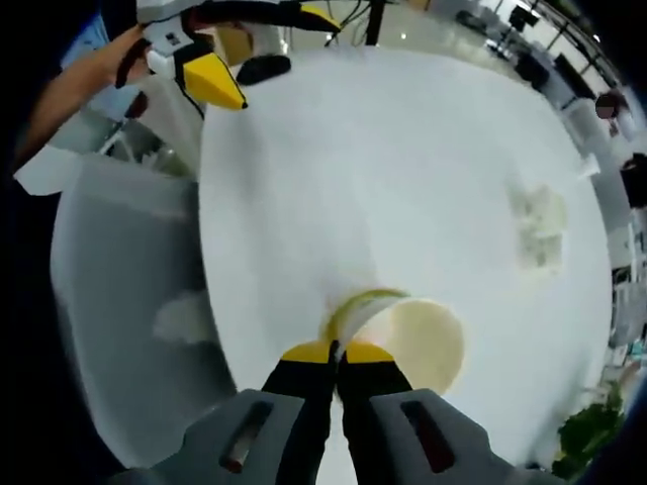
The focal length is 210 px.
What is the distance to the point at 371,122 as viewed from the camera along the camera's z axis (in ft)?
0.855

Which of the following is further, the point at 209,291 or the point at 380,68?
the point at 380,68

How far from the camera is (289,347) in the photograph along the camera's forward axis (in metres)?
0.203

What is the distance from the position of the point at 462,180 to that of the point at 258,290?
0.296 m

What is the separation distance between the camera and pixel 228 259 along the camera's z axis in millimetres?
217

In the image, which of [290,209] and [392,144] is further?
[392,144]

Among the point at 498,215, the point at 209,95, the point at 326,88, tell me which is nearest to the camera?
the point at 209,95

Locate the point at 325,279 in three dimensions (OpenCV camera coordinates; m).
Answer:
(-0.009, 0.035, 0.218)

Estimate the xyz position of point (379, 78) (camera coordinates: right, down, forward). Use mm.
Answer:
(80, -292, 285)

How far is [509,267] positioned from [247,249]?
0.347m

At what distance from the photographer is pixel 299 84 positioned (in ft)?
0.897

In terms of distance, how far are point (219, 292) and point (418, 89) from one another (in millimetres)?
437

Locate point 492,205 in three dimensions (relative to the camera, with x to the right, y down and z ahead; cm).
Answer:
(23.2, -5.8, 24.7)

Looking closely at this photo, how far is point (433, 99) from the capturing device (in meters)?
0.283

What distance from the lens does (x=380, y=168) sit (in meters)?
0.246

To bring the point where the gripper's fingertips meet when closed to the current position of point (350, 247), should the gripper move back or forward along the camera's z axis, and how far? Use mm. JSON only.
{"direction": "forward", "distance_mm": 98}

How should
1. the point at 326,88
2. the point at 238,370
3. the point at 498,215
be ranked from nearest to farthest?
the point at 238,370 < the point at 498,215 < the point at 326,88

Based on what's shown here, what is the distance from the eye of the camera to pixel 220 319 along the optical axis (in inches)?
8.02

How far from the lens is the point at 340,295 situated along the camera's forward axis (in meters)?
0.216

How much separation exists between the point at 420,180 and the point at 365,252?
0.387 ft

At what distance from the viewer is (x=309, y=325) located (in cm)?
20.8

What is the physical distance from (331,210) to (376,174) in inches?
2.87

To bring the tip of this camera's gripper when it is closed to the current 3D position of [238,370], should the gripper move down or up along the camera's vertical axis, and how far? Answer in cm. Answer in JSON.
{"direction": "down", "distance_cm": 8.6}

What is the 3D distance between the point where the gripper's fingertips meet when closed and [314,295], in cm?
9.2

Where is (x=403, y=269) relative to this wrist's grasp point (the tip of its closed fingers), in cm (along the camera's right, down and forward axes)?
(6.4, -2.9, 9.6)

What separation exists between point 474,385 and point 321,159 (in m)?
0.364

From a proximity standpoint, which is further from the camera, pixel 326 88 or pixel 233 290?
pixel 326 88
